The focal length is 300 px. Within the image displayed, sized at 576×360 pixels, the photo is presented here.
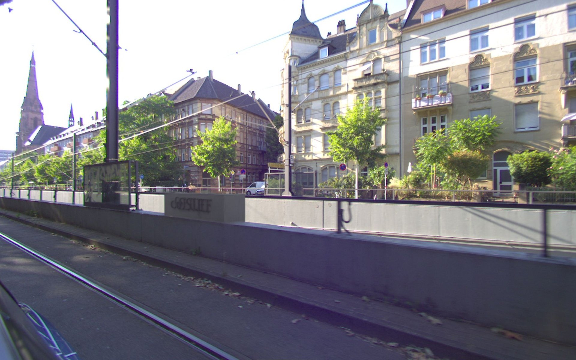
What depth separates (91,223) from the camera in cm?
846

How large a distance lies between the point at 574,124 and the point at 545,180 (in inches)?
230

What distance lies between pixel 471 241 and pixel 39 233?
13534 mm

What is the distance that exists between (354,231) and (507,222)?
16.3 feet

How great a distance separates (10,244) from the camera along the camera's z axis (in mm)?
7964

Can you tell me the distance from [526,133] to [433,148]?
8.21m

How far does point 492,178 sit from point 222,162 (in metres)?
24.6

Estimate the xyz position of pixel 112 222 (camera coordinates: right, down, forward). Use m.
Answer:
(-4.32, 1.08, 7.58)

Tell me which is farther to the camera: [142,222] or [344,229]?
[344,229]

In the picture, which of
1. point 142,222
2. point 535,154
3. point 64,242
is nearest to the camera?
point 142,222

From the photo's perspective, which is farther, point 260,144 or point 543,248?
point 260,144

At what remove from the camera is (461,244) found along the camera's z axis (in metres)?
9.67

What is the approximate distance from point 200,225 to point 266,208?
5.63 m

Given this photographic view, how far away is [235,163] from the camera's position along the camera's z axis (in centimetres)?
3144

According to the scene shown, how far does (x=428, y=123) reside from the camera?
3223 cm

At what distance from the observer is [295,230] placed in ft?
45.4

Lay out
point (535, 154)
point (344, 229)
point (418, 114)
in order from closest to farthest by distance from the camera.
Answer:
point (344, 229) → point (535, 154) → point (418, 114)

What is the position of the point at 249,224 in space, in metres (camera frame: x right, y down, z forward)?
(-1.79, 2.33, 15.72)

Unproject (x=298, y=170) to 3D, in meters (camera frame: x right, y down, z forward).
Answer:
(1.94, -0.99, 37.41)

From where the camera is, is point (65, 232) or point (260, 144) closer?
point (65, 232)

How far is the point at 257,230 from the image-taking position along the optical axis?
1531cm

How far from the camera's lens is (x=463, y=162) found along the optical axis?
21.4 m

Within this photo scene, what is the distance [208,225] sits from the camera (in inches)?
705
